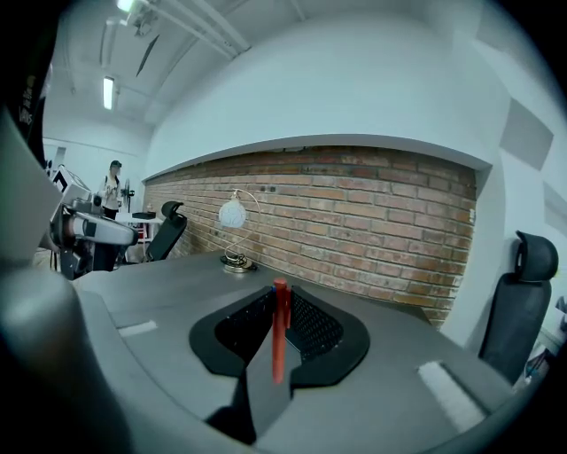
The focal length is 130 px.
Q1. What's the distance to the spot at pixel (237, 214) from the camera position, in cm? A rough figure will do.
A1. Approx. 59 cm.

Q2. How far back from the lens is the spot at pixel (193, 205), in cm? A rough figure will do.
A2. Approx. 116 cm.

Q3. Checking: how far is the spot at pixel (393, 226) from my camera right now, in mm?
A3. Approx. 472 mm.

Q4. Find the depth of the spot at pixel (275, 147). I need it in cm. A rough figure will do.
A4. Approx. 67 cm.

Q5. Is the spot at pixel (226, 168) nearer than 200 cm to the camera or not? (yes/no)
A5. Yes.

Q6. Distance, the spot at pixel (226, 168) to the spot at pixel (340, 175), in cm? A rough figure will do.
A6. Approx. 82 cm.

